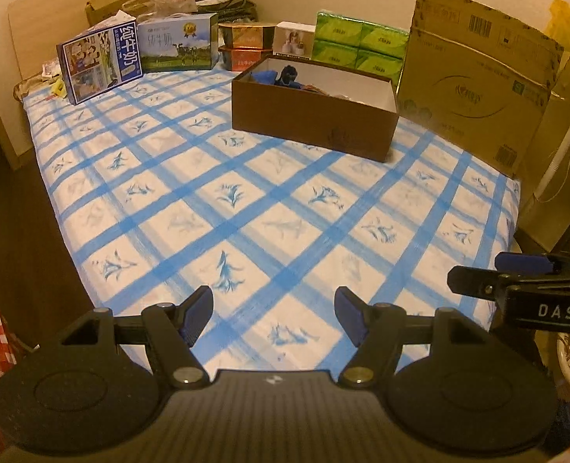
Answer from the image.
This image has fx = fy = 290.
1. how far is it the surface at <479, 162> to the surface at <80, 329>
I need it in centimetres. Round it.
~82 cm
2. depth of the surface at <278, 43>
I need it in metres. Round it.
~0.77 m
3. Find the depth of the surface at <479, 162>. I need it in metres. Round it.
~0.62 m
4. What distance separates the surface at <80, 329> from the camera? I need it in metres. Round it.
~0.07 m
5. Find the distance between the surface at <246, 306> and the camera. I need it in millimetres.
~347 mm
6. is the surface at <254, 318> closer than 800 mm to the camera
Yes
